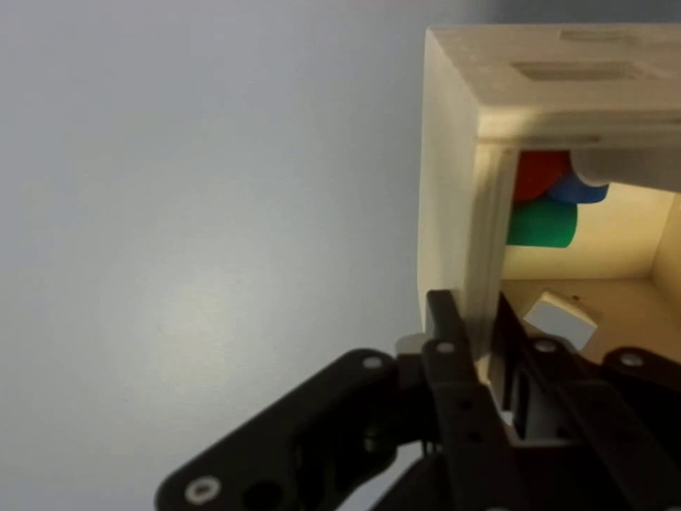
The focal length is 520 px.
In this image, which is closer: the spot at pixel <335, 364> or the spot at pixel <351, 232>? the spot at pixel <335, 364>
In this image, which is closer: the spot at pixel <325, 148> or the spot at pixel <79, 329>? the spot at pixel <325, 148>
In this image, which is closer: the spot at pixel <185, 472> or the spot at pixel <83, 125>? the spot at pixel <185, 472>
